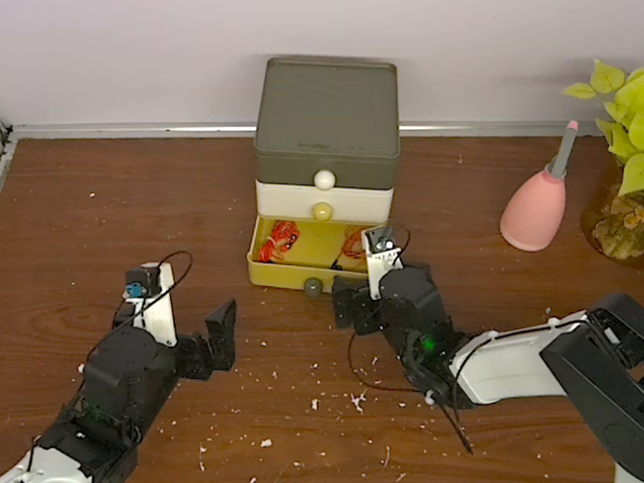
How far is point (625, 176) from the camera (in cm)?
87.4
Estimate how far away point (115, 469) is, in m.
0.638
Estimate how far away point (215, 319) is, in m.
0.765
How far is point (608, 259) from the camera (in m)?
1.056
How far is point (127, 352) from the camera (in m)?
0.653
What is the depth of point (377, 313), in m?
0.867
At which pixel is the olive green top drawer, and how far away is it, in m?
(352, 156), 0.924 m
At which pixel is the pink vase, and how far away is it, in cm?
(532, 217), 103.1 cm
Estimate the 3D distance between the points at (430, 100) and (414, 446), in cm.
64.0
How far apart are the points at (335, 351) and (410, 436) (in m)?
0.151
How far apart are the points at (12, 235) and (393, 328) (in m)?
0.663
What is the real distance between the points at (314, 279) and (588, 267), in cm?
44.6
